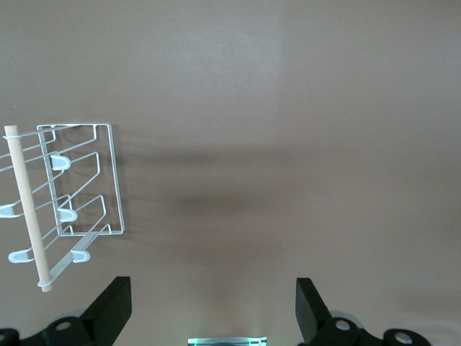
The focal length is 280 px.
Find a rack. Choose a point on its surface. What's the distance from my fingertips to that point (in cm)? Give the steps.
Where the fingertips would meet: at (215, 281), depth ≈ 16.4 cm
Rack: at (79, 171), depth ≈ 54.5 cm
Ahead = object depth - fingertip depth = 54.5 - 16.4 = 38.1 cm
Right of the fingertips ≈ -29.0 cm
Down from the fingertips ≈ -7.2 cm
Distance = √(ahead² + right² + down²) = √(38.1² + (-29.0)² + (-7.2)²) = 48.4 cm
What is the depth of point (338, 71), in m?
0.51
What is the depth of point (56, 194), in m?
0.56
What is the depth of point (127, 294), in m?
0.15
